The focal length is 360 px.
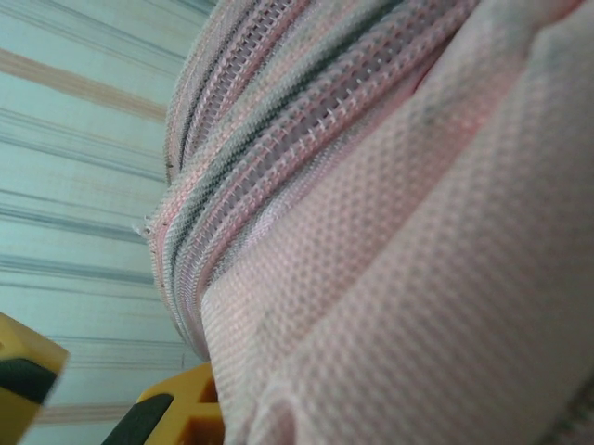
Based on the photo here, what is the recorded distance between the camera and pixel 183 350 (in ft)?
2.206

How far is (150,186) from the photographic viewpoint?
0.651 meters

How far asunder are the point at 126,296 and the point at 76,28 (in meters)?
0.442

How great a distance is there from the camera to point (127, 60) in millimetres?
632

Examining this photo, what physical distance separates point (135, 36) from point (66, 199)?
30.1cm

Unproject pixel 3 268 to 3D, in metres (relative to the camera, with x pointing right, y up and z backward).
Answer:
(-0.450, -0.071, -0.547)

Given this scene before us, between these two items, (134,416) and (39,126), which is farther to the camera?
(39,126)

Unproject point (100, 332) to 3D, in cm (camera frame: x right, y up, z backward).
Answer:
(-33.4, -18.7, -60.7)

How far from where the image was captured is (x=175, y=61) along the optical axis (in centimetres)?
66.7

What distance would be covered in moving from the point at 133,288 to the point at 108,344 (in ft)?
0.326

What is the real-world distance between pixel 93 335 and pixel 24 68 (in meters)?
0.435

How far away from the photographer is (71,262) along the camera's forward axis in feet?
1.937

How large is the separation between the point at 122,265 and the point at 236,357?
25.20 inches

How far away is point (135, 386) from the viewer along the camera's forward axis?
2.058 feet

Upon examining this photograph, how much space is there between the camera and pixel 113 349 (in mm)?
615

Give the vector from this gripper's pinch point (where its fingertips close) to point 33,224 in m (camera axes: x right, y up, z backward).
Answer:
(-0.419, 0.031, -0.472)

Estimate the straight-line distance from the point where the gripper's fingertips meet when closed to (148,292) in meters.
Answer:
0.622

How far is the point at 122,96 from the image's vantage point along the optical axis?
2.065 ft

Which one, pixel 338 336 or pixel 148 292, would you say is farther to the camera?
pixel 148 292

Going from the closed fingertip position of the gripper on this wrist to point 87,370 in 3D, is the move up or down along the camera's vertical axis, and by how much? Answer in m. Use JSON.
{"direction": "down", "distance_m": 0.212}

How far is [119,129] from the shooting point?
2.057ft

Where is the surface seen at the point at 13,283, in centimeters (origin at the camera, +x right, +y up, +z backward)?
(-43.9, -9.5, -55.3)

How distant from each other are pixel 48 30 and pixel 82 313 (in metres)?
0.446

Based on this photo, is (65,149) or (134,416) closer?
(134,416)

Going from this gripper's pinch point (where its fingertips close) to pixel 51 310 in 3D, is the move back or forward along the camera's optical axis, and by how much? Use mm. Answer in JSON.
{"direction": "forward", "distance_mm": 482}
